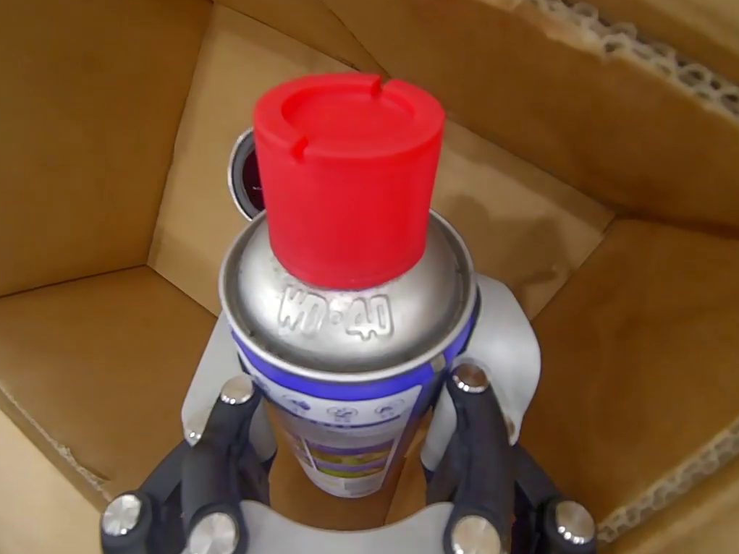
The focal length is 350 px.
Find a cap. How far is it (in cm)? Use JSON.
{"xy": [347, 148], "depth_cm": 5.3}
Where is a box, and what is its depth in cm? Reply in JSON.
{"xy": [636, 164], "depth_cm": 8.9}
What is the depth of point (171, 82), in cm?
23.1
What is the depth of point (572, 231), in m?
0.183
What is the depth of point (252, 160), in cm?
17.2
